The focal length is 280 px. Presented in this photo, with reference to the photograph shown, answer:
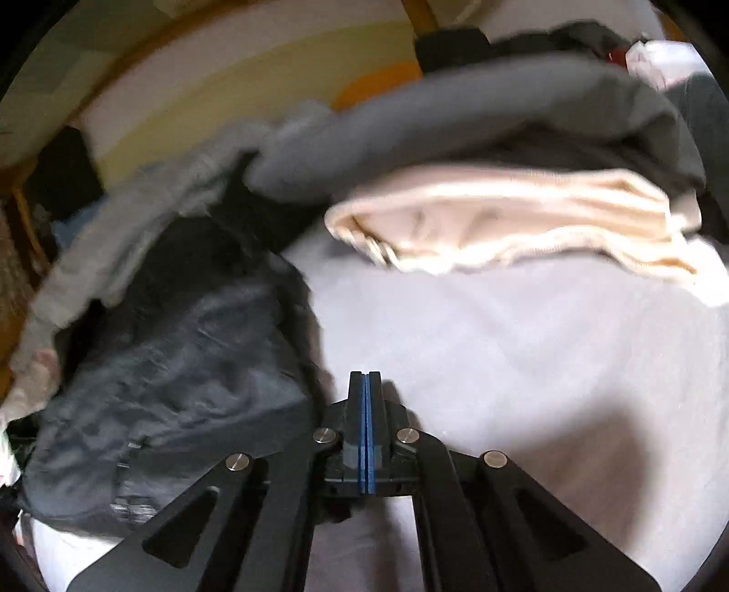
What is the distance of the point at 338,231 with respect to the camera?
197 mm

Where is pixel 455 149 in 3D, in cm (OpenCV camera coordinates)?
(5.3, -9.1, 13.7)

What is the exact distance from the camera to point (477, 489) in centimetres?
6.2

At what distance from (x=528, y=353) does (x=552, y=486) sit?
70 mm

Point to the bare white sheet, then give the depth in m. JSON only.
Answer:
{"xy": [524, 364], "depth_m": 0.119}

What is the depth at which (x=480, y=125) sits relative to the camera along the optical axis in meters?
0.12

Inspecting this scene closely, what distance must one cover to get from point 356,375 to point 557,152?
0.18 meters

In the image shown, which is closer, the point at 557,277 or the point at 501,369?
the point at 501,369

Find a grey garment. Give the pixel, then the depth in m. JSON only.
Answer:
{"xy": [456, 123], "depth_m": 0.128}

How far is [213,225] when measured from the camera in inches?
16.83

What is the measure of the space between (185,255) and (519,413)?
45.7cm

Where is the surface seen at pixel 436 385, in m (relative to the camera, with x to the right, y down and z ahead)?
(0.036, 0.038, 0.132)

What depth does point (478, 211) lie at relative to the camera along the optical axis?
17.5 centimetres

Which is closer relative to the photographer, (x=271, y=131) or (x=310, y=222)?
(x=310, y=222)

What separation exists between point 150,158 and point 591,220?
4.129 feet

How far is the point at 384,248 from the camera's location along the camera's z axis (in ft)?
0.68

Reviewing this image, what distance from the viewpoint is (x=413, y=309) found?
17.8 centimetres

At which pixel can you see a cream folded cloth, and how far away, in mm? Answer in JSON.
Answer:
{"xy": [524, 214], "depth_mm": 157}

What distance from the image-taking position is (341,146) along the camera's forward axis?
16.2 cm

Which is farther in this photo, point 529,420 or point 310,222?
point 310,222
